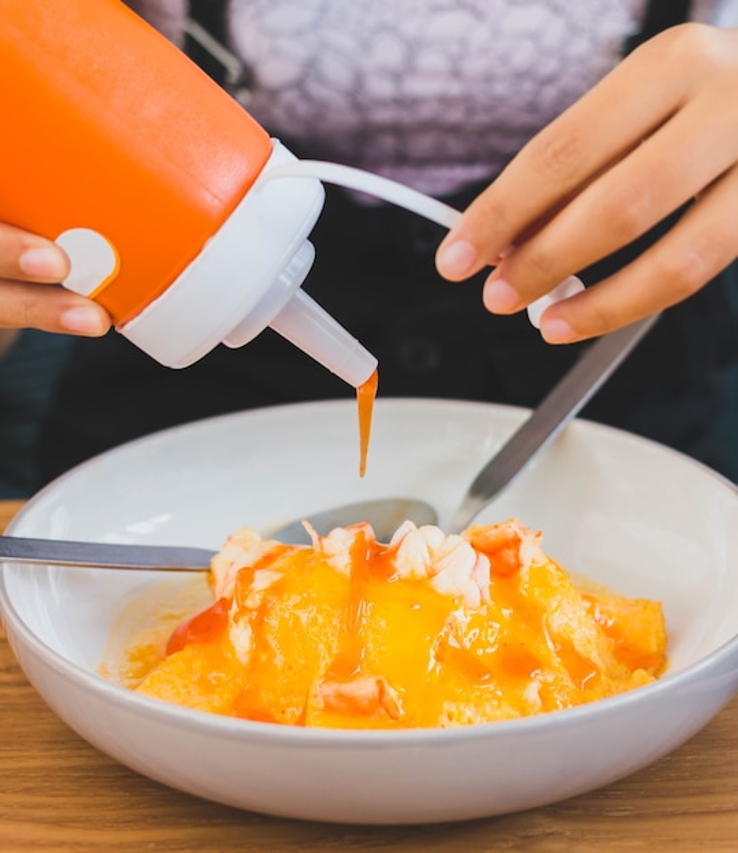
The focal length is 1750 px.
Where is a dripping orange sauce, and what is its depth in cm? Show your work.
Position in the image: (366, 417)
Edges: (360, 476), (374, 371)
Size in pixels = sqrt((374 - 360)^2 + (476 - 371)^2) = 106 px
Physical size ≈ 3.2 cm
Distance = focal length * physical size / size in pixels = 1750 * 3.2 / 106 = 52.8 cm
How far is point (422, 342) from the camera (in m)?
0.744
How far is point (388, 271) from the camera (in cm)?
74.9
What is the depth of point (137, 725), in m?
0.436
